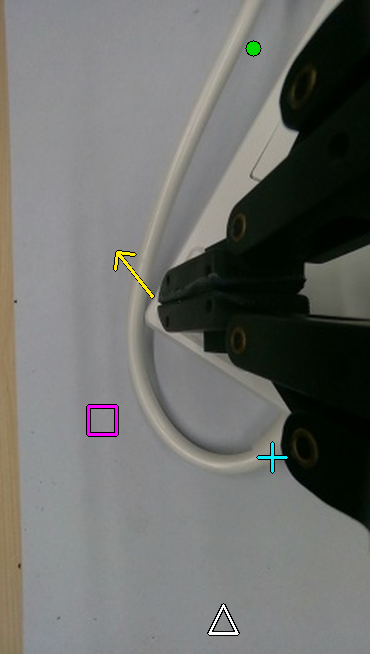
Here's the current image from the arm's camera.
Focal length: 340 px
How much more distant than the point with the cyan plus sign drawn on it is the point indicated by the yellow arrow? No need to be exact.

Subtracting the depth of the point with the cyan plus sign drawn on it from that of the point indicated by the yellow arrow gives 4 cm.

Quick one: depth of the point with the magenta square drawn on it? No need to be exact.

In this image, the depth of the point with the magenta square drawn on it is roughly 15 cm.

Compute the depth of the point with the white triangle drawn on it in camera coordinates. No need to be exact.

The depth of the point with the white triangle drawn on it is 13 cm.

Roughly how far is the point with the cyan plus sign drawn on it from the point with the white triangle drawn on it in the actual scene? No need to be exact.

Measured point to point, the point with the cyan plus sign drawn on it and the point with the white triangle drawn on it are 7 cm apart.

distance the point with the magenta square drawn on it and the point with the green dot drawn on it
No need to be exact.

The real-world distance between the point with the magenta square drawn on it and the point with the green dot drawn on it is approximately 18 cm.

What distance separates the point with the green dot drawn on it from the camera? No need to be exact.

In this image, the depth of the point with the green dot drawn on it is roughly 14 cm.

